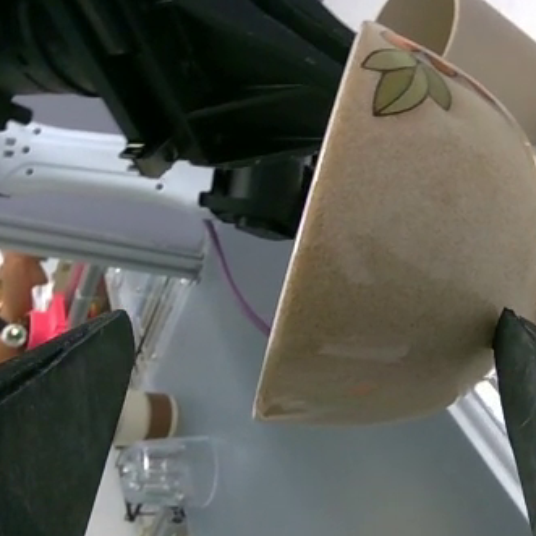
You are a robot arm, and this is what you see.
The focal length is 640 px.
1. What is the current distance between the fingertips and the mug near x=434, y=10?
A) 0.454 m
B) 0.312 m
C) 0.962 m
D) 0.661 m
B)
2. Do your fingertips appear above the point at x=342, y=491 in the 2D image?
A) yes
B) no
A)
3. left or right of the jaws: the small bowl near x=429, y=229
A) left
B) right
B)
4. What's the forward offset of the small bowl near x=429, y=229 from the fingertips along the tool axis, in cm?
0.6 cm
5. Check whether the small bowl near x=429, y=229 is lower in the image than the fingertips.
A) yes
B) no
B)
